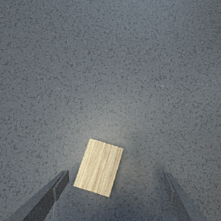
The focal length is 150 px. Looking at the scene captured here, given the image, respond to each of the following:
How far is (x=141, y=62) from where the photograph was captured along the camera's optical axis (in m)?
0.205

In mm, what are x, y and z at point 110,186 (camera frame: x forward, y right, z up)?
(147, 1, -78)

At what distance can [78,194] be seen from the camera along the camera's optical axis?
16.8 centimetres

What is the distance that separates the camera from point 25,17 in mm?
241

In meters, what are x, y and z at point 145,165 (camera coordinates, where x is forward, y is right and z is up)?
(0.168, 0.043, -0.067)

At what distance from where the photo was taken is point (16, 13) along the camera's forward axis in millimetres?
244

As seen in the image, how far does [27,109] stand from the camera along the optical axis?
0.202 metres

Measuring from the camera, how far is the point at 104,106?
0.193m

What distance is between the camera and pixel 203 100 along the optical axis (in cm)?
18.3

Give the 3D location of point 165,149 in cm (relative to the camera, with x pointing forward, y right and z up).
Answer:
(17.1, 6.9, -4.9)

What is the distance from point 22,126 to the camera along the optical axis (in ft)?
0.642

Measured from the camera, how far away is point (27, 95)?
0.678ft
